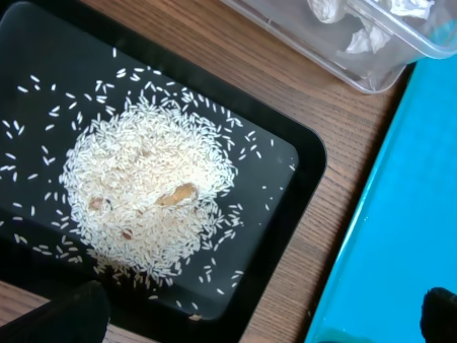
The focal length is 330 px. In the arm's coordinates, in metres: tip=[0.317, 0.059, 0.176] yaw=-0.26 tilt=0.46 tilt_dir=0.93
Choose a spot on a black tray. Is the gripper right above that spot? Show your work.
Black tray: pixel (44, 46)
Where the gripper would land: (225, 217)
Offset right in the image ~ -0.136 m
Offset up in the image ~ 0.128 m
Image right, in the arm's axes = (cos(yaw), sin(yaw)) = (cos(-0.26), sin(-0.26)) = (0.966, -0.257)
Image up, in the arm's axes = (-sin(yaw), cos(yaw)) = (0.257, 0.966)
Move = offset right * image right + offset up * image up = -0.136 * (0.966, -0.257) + 0.128 * (0.257, 0.966) = (-0.098, 0.159) m
Goal = tip + move = (0.317, 0.059) + (-0.098, 0.159) = (0.219, 0.218) m
Distance to move = sqrt((-0.098)**2 + 0.159**2) = 0.187 m
Lined up (within 0.02 m)? 0.187 >= 0.02, so no
